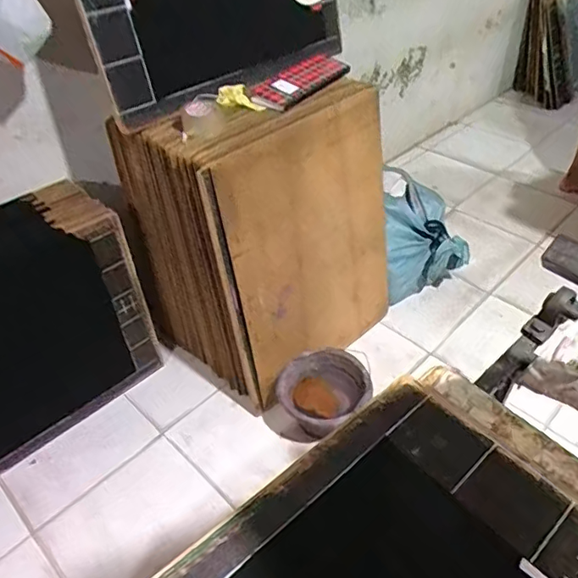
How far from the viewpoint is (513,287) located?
1.95m

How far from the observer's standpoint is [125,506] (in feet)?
4.61

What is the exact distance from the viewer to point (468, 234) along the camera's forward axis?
7.141 feet

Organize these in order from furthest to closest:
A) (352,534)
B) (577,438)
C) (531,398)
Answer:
(531,398) > (577,438) > (352,534)

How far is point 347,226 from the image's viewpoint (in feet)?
4.96

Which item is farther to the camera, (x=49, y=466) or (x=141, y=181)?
(x=49, y=466)

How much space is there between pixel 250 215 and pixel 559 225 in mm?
1709

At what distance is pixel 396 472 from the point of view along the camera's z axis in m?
0.61

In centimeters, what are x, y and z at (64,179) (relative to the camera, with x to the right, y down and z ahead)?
(-63.3, -31.0, 146.9)

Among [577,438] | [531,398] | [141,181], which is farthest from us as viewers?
[531,398]

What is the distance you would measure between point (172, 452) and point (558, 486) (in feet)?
3.73

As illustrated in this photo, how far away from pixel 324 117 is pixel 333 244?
0.36 m

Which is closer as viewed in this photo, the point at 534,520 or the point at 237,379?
the point at 534,520

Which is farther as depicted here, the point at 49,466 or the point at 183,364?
the point at 183,364

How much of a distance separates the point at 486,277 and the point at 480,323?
0.652ft

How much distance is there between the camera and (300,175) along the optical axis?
51.43 inches

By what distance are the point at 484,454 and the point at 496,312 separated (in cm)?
137.0

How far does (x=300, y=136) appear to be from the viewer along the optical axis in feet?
4.14

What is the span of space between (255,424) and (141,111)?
93.1 cm

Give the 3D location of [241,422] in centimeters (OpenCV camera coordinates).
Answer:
(-14.6, 40.6, 158.3)

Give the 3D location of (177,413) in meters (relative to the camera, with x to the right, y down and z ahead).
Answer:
(-0.341, 0.379, 1.589)

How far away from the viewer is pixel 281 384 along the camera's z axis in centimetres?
153.3

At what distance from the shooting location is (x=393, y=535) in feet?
1.85
